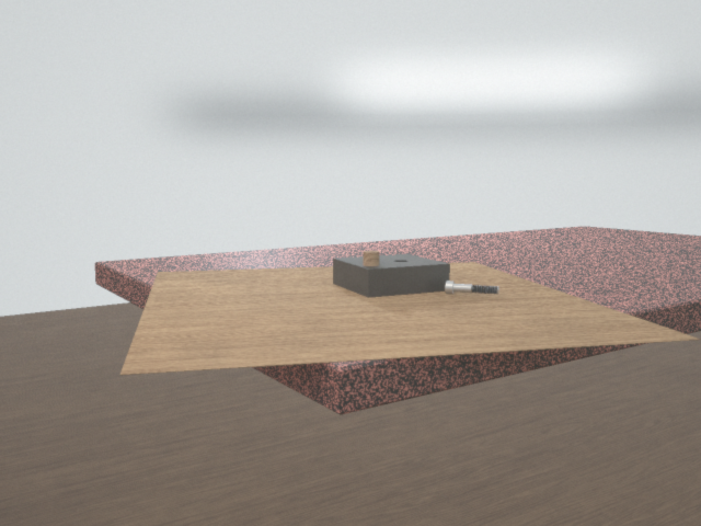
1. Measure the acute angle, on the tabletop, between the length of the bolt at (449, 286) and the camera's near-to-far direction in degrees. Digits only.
70
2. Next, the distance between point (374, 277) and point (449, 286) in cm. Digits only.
7.1
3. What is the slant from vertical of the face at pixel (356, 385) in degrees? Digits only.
0
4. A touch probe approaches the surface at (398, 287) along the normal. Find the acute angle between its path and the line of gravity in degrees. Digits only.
90
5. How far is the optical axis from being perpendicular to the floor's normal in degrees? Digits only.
8
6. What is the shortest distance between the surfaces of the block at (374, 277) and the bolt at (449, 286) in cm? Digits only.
0.8
